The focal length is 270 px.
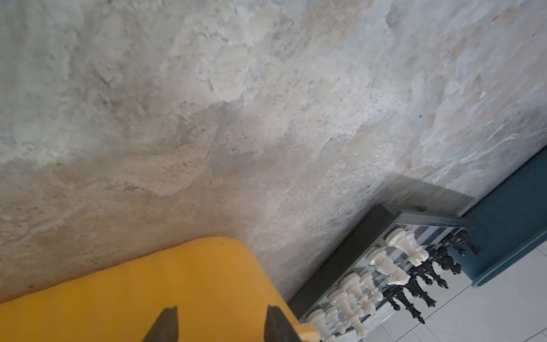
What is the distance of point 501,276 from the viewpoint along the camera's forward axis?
739mm

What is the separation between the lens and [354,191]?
0.721ft

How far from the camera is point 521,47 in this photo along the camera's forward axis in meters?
0.22

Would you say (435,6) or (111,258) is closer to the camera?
(111,258)

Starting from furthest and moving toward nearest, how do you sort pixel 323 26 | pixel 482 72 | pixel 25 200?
pixel 482 72 → pixel 323 26 → pixel 25 200

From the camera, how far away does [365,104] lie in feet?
0.53

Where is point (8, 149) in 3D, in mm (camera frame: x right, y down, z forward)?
(-86, -7, 71)

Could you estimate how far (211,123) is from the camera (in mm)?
110

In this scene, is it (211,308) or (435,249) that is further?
(435,249)

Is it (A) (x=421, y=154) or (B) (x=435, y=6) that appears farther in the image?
(A) (x=421, y=154)

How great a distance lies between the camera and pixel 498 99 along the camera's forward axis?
0.25 meters

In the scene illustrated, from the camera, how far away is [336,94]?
0.14 meters

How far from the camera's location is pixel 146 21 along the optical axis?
75mm

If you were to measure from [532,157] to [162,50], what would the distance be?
1.666ft

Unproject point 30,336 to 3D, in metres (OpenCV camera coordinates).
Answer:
(-0.100, 0.064, 0.092)

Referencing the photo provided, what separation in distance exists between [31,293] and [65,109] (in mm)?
94

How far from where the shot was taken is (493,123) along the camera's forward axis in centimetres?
27.8

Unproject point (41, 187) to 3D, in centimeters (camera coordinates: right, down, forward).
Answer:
(-8.5, 0.6, 8.3)

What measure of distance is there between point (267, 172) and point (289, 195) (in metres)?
0.03

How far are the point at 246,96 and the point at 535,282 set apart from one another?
86.3cm

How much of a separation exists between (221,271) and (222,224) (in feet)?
0.09

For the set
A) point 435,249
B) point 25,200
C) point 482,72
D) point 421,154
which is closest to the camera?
point 25,200

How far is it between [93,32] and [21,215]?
7.1 centimetres
